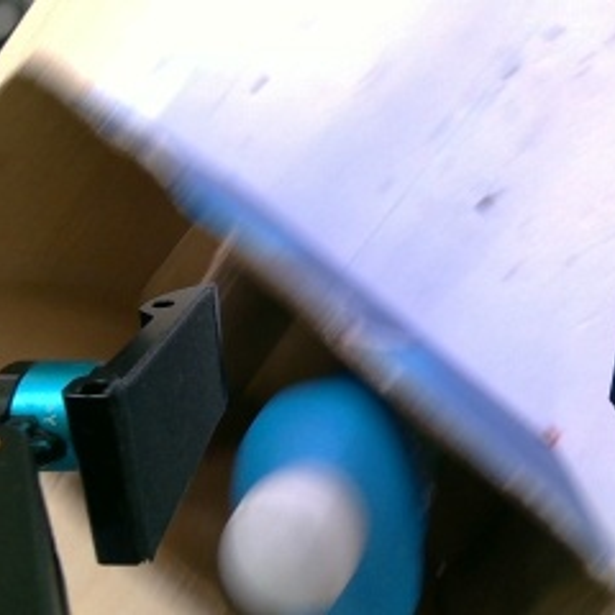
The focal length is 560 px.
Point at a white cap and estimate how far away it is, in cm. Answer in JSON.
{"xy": [293, 536], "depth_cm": 13.6}
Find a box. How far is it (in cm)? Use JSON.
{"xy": [75, 219], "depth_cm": 25.6}
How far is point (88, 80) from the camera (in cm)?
36.1
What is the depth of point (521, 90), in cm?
31.3
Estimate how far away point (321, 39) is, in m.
0.332
